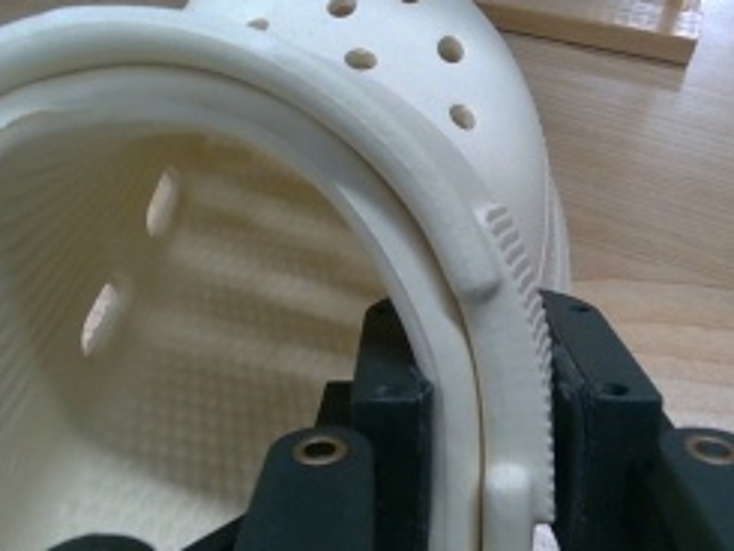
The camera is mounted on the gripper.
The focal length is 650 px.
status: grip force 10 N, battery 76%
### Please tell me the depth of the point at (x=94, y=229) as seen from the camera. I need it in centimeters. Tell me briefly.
The camera is separated from the point at (x=94, y=229) by 13.3 cm.

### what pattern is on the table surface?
light wood grain

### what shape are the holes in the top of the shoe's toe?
They're round.

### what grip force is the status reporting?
The reported grip force is 10 N.

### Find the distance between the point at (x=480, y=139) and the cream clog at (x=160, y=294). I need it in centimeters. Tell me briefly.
Straight-line distance, the point at (x=480, y=139) to the cream clog at (x=160, y=294): 9.7 cm.

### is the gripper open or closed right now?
It's partly open, with the side of the shoe between its jaws.

